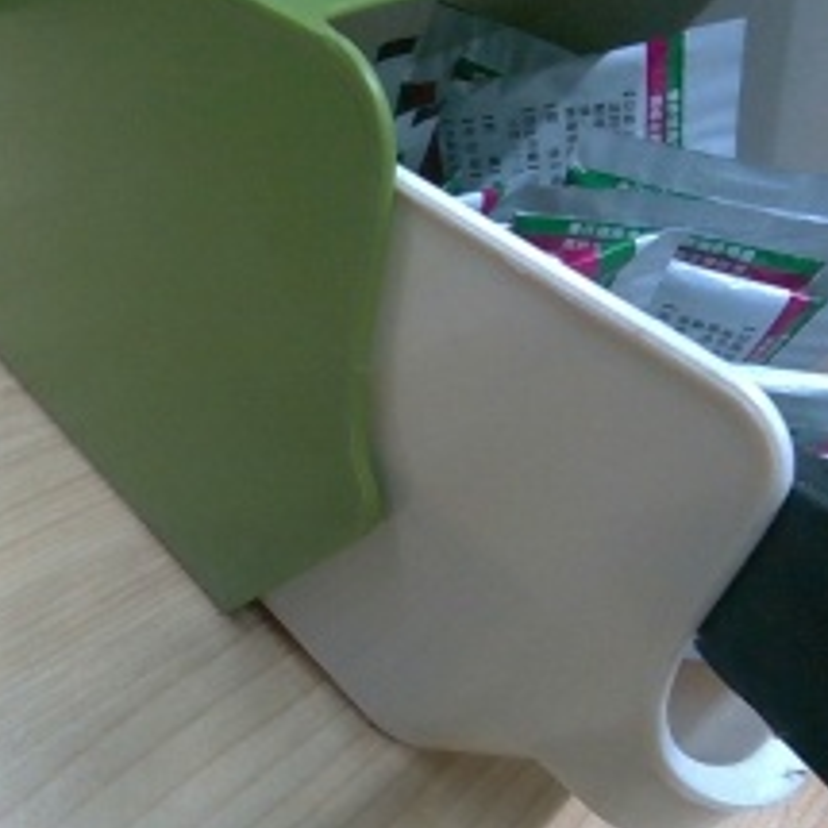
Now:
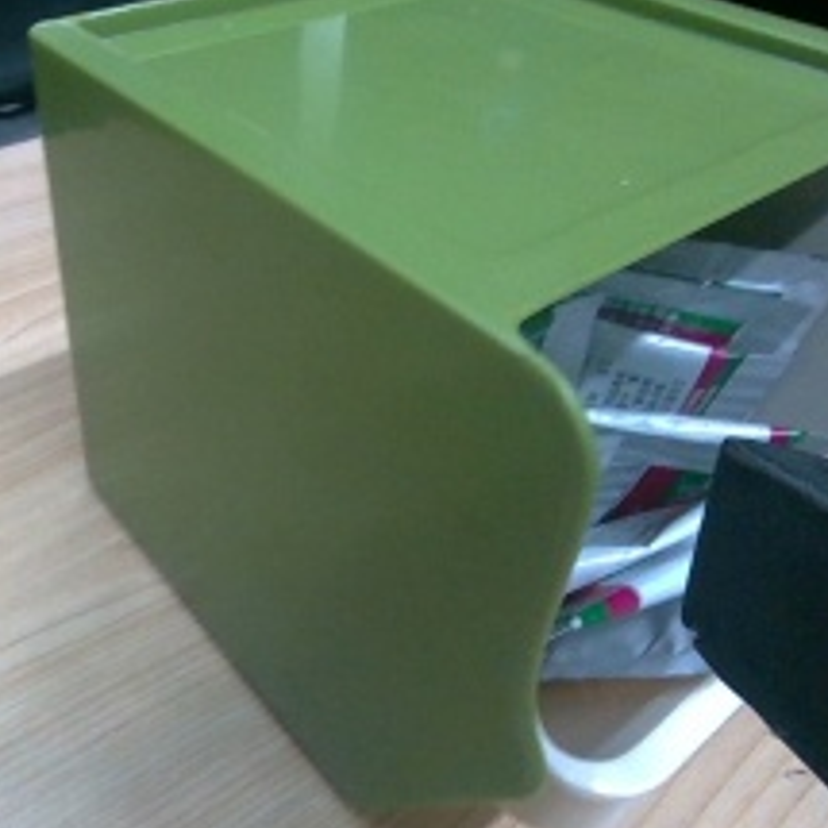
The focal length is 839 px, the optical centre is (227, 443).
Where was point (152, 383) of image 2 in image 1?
[23, 193]
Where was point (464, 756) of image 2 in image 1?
[311, 510]
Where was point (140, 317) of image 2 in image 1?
[8, 120]
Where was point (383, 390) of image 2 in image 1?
[217, 123]
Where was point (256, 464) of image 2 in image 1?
[118, 251]
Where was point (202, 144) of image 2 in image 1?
out of view
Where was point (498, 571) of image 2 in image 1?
[324, 289]
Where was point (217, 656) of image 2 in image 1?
[102, 487]
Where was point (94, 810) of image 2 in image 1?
out of view
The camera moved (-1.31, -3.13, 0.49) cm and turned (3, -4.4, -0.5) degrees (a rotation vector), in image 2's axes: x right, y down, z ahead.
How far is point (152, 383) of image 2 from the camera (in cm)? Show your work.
Same point in image 1: (23, 193)
Lens distortion: small
With the camera's turn undone = (23, 193) rotated by (-3, 4.4, 0.5) degrees = (94, 242)
Shift in y = 242 - 383 = -141 px
Pixels from centre = 242 - 443 = -201 px
Depth = (focal length · move down - pixels from centre · move ahead) / shift = (839 · (-3.13) - (-201) · 0.49) / (-141) = (-2626.07 - (-98.49)) / (-141) = -2527.58 / (-141) = 17.9 cm
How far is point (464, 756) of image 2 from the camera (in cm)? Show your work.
Same point in image 1: (311, 510)
Lens distortion: small
With the camera's turn undone = (311, 510) rotated by (-3, 4.4, 0.5) degrees = (377, 556)
Shift in y = 556 - 756 = -200 px
Pixels from centre = 556 - 443 = 113 px
Depth = (focal length · move down - pixels from centre · move ahead) / shift = (839 · (-3.13) - 113 · 0.49) / (-200) = (-2626.07 - 55.37) / (-200) = -2681.44 / (-200) = 13.4 cm
